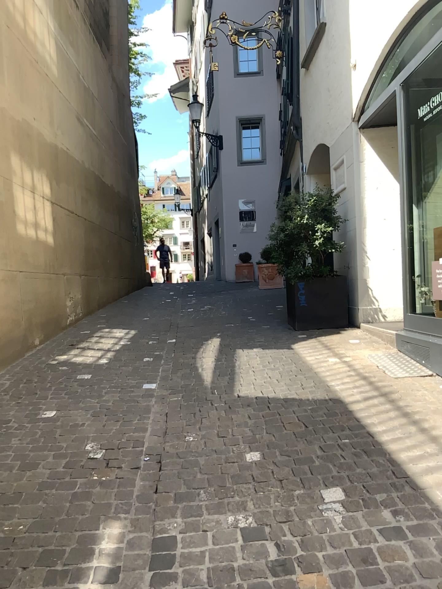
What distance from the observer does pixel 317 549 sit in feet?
6.15

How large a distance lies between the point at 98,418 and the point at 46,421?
13.2 inches

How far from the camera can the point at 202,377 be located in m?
4.10

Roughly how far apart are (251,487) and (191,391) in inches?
58.6

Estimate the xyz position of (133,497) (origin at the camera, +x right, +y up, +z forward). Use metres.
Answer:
(-0.42, -0.96, 2.32)

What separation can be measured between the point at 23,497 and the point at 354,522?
1.51 metres

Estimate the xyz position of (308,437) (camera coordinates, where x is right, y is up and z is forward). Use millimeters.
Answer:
(495, -826, 2818)

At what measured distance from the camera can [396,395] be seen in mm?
3367

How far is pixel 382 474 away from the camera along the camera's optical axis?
2.36 meters

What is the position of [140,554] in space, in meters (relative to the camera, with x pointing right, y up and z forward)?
(-0.32, -1.02, 1.91)

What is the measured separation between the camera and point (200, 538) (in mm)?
1986

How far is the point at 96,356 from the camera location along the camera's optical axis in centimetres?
487

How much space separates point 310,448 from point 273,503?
55cm

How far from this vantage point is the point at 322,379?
3795 mm

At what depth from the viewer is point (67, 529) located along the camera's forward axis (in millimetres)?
2082

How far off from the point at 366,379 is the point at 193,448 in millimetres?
1580

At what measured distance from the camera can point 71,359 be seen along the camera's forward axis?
478cm
